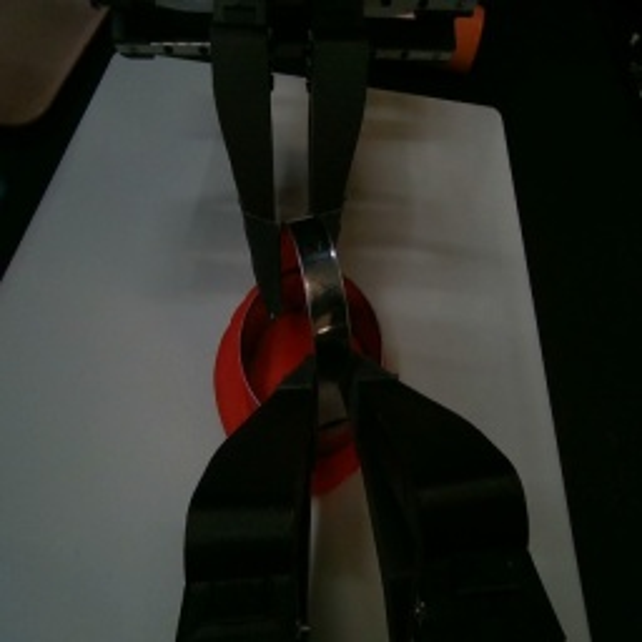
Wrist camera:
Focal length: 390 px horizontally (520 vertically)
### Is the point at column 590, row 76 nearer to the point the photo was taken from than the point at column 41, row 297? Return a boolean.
false

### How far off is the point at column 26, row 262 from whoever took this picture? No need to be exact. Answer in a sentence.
The image puts the point at column 26, row 262 at a depth of 178 mm.

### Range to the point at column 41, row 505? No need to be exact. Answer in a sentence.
The camera sees the point at column 41, row 505 at a depth of 143 mm.

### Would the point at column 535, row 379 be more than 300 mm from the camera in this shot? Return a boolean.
false

